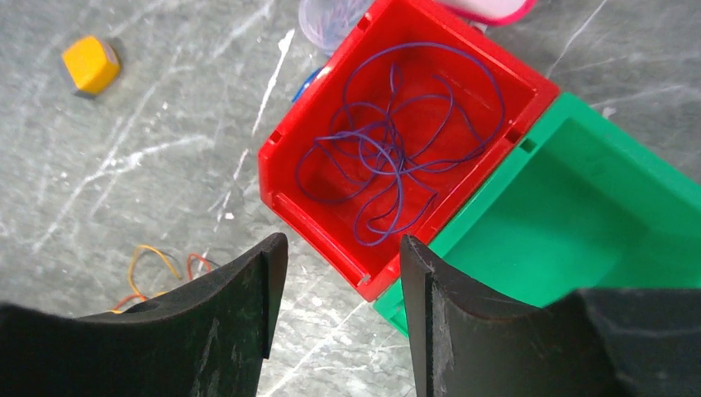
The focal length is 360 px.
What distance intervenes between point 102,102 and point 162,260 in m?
0.176

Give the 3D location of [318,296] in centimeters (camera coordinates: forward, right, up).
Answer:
(30.7, -3.3, -8.5)

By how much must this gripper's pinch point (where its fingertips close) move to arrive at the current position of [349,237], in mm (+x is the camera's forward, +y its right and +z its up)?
(137, 0, -14)

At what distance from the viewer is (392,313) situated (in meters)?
0.247

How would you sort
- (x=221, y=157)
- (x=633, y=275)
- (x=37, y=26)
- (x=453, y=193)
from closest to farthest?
(x=453, y=193) → (x=633, y=275) → (x=221, y=157) → (x=37, y=26)

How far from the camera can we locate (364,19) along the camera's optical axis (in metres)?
0.219

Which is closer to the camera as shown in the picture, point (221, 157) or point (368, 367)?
point (368, 367)

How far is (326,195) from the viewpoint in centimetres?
30.3

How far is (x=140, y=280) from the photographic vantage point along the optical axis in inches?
13.91

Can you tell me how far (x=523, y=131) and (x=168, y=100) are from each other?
31.9cm

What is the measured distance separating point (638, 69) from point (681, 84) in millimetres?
29

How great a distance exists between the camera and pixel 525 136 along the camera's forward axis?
196 millimetres

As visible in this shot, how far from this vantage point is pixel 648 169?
0.181 meters

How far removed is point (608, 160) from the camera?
202mm

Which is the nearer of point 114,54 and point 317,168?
point 317,168

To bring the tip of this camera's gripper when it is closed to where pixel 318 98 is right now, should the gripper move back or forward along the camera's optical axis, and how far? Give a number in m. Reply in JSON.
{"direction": "forward", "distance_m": 0.080}

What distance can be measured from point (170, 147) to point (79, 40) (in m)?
0.165

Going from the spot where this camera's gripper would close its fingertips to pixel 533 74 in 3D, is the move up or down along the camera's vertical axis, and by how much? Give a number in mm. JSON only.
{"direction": "up", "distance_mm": 86}

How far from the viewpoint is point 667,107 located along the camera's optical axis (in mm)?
247

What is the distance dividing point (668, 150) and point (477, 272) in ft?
0.511

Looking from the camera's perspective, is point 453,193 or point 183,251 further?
point 183,251

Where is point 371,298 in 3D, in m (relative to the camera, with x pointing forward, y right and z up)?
(0.255, 0.010, -0.073)

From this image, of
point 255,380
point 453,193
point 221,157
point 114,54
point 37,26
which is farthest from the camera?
point 37,26

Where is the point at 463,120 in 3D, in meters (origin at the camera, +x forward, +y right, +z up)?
(0.277, 0.082, 0.059)

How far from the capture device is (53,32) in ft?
1.260

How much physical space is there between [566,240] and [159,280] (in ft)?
1.183

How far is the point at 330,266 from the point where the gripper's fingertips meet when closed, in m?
0.163
